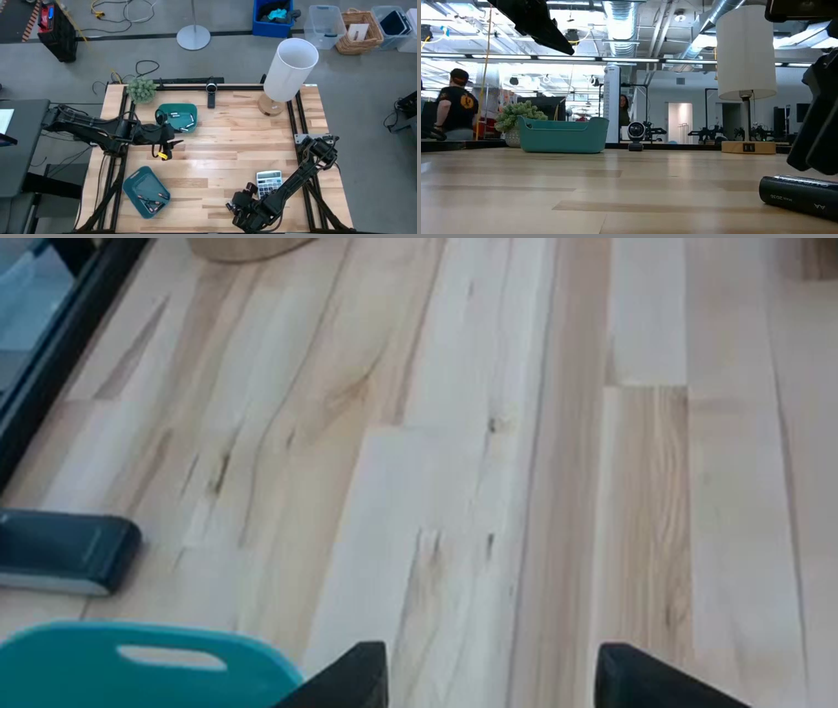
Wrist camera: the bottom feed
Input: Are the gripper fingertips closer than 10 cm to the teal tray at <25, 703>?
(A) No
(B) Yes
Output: A
